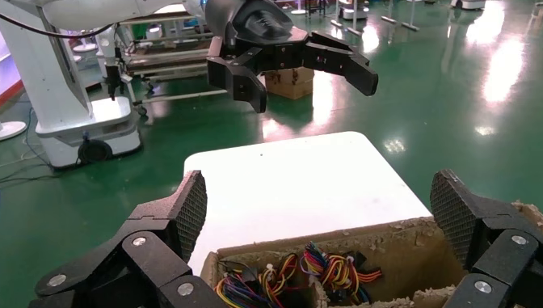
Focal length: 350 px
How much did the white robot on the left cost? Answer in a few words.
Can't tell from the photo
Which is more close to camera, the spot at pixel column 390, row 234 or the spot near column 305, row 182? Answer in a sentence.
Checking the spot at pixel column 390, row 234 against the spot near column 305, row 182, the one with less depth is the spot at pixel column 390, row 234.
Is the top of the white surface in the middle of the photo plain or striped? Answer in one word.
Plain
How far away from the viewer does the spot at pixel column 184, row 141 sit? Answer in a sentence.
The distance between the lens and the spot at pixel column 184, row 141 is 2.15m.
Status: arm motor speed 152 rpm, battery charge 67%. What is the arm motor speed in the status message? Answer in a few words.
152 rpm
Need depth of the spot at pixel column 533, row 164 from the camera. Answer in a sentence.
Looking through the camera, the spot at pixel column 533, row 164 is about 1.67m away.
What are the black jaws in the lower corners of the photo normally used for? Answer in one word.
Gripping
